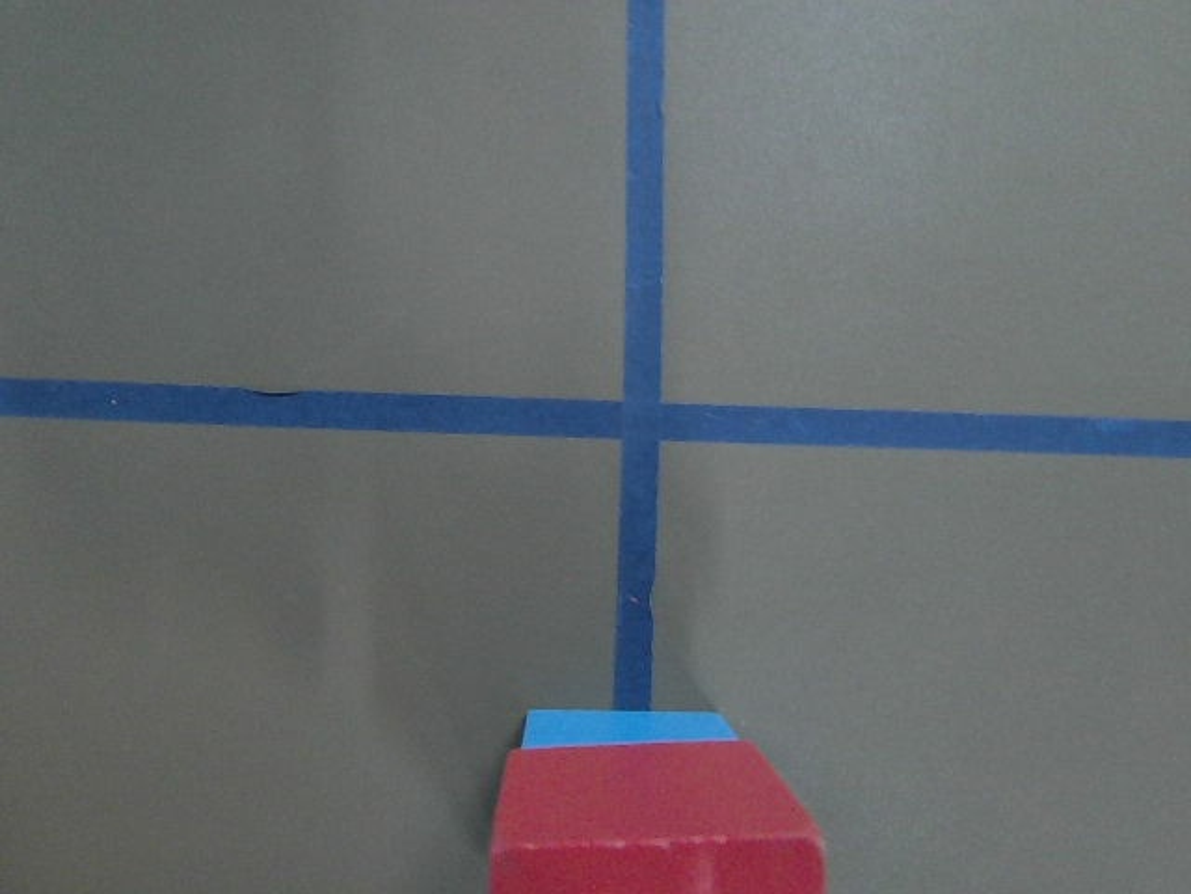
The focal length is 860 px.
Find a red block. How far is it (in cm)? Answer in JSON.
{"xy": [683, 818], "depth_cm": 14.7}
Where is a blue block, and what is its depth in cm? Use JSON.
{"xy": [548, 727], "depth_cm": 21.2}
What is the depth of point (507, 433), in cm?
22.8
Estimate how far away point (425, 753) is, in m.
0.223
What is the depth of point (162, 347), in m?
0.226
